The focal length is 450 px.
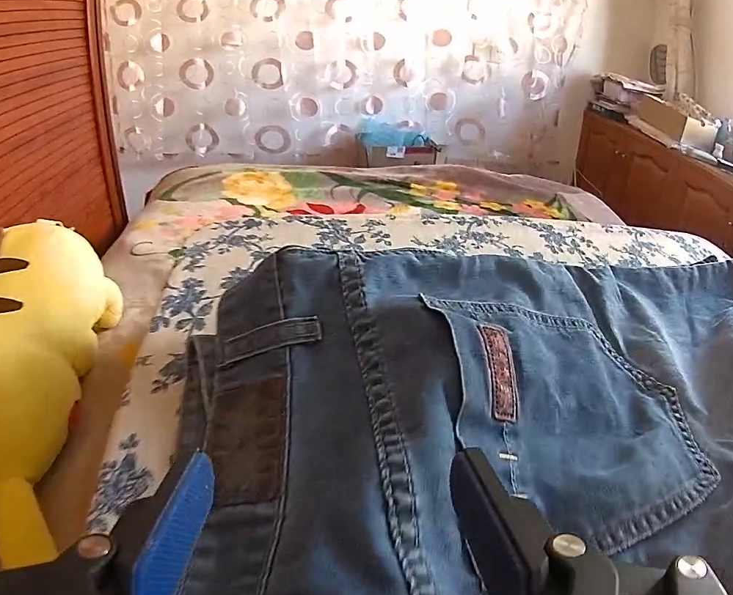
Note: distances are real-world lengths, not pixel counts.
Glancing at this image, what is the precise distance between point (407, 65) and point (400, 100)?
0.172m

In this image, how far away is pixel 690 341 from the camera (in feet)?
0.961

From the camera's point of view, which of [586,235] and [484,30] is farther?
[484,30]

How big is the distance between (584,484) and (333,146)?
2023 millimetres

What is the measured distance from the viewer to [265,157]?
1995 millimetres

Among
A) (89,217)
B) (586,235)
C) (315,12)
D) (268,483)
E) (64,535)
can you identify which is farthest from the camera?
(315,12)

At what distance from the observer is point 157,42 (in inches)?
63.40

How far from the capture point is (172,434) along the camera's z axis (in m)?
0.211

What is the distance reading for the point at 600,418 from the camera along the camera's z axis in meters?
0.210

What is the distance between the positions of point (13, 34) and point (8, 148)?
0.229 metres

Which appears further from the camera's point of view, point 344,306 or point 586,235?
point 586,235

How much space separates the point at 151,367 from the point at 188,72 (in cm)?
192.5

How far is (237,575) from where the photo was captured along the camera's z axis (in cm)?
13.2

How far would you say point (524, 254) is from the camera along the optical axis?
0.401 metres

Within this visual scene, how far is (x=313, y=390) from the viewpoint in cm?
19.4

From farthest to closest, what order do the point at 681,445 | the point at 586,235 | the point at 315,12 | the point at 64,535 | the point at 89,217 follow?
the point at 315,12 → the point at 89,217 → the point at 586,235 → the point at 64,535 → the point at 681,445

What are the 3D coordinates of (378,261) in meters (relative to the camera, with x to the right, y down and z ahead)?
(0.007, -0.021, 0.256)

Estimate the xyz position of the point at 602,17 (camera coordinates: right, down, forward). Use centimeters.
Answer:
(122.3, -146.2, 175.0)

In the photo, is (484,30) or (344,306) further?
(484,30)

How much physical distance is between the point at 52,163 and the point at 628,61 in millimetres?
2561

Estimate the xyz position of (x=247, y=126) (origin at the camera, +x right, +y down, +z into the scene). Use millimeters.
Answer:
(-527, -792, 1907)

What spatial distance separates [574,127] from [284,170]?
63.78 inches

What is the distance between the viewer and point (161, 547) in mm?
70
